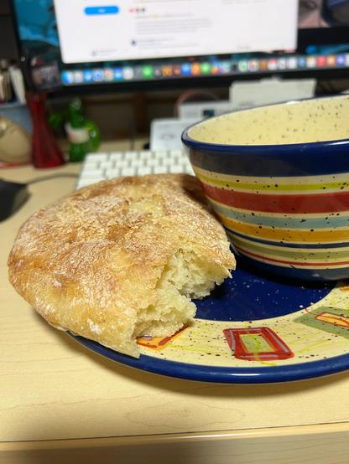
Depth check: is point [208, 39] in front of point [318, 225] from the camera's point of view? Answer yes or no. no
Need depth of the white keyboard from the camera. Close to 33.2 inches.
Measure the straight-line distance from the white keyboard at [132, 165] to point [312, 356]. Straight line: 16.4 inches.
Give the 3D distance separating point [208, 39] and point [186, 258]. It comes to 16.0 inches.
How far into the scene is point [312, 356], counting from the camera? Estimated at 20.1 inches.
